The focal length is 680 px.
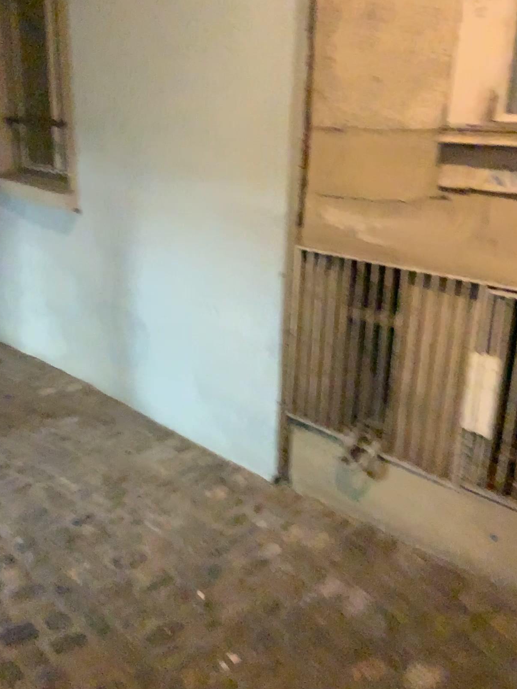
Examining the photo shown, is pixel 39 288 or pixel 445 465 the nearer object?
pixel 445 465

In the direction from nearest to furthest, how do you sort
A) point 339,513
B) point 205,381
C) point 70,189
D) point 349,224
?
point 349,224, point 339,513, point 205,381, point 70,189

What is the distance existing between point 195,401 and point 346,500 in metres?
0.87

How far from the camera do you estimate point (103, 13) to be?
3.01 metres

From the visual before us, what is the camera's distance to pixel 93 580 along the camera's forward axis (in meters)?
2.06

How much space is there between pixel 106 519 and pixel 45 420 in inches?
43.2

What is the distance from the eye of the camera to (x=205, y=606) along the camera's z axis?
193cm

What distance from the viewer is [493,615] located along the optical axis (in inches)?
72.1

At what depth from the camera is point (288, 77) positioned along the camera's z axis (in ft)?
6.92

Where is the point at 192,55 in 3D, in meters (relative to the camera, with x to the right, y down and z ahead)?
(-0.24, -1.08, 2.51)

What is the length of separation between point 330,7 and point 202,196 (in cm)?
87

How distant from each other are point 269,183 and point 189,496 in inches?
46.6

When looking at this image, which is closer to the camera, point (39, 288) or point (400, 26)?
point (400, 26)

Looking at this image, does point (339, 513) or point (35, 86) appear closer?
point (339, 513)

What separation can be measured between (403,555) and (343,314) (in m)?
0.78

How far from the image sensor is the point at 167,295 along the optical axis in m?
2.97

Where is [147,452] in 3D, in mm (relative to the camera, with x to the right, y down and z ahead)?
(-480, 468, 2940)

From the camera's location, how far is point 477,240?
5.88 ft

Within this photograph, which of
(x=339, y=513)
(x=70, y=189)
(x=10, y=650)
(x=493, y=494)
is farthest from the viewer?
(x=70, y=189)

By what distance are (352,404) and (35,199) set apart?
100 inches

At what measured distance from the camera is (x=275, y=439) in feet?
8.24

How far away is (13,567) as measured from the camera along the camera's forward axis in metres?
2.13

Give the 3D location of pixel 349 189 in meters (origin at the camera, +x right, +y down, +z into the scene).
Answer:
(0.28, -0.48, 2.08)
